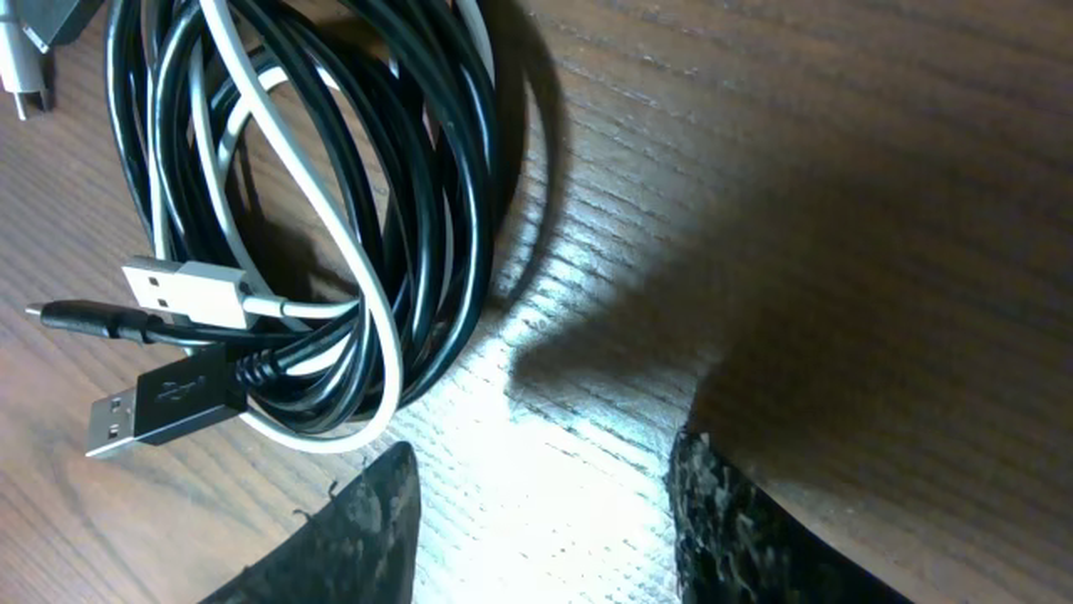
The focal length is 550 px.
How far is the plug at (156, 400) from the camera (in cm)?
11.8
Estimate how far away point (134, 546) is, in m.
0.189
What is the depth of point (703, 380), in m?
0.094
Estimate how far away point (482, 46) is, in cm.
8.9
